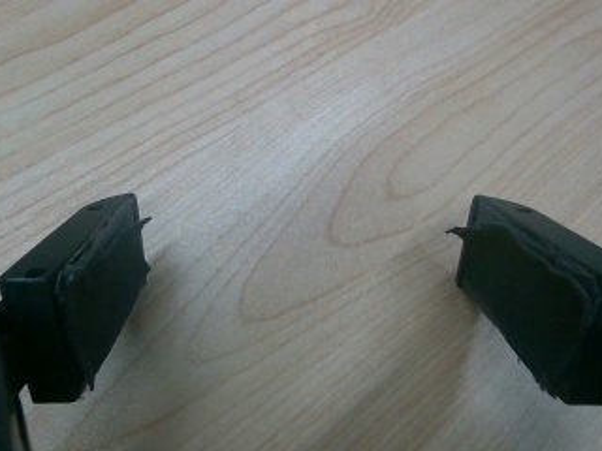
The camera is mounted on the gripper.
Between point column 394, row 397 and point column 422, row 196, what's closest to the camera?
(A) point column 394, row 397
(B) point column 422, row 196
(A)
Between point column 459, row 406 and point column 360, row 100, what's closest to the camera?
(A) point column 459, row 406
(B) point column 360, row 100
(A)
does point column 228, row 279 sit further than 3 in away from the lens
(A) Yes
(B) No
(A)
What distance separates point column 533, row 418 from the camera?
(A) 4 in
(B) 2 in
(A)
Distance between point column 533, row 418 and point column 360, row 100 please
I need it in inches. Round it.
4 in
